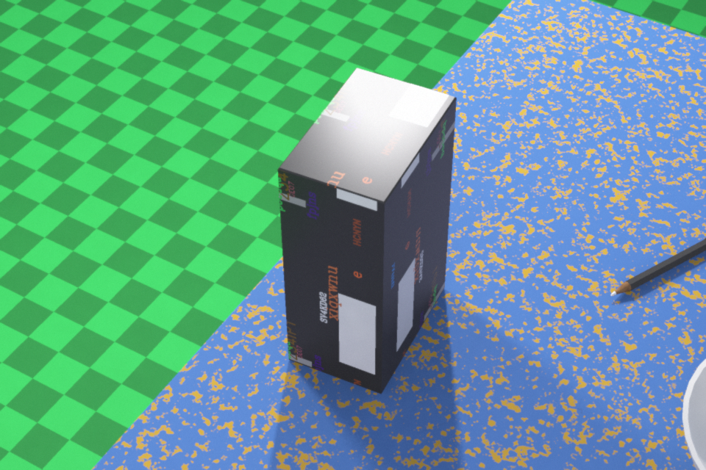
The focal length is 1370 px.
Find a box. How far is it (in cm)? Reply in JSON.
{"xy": [366, 226], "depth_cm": 73.0}
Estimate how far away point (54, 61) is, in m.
2.066
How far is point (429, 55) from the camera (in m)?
2.073
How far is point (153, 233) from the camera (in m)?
1.801
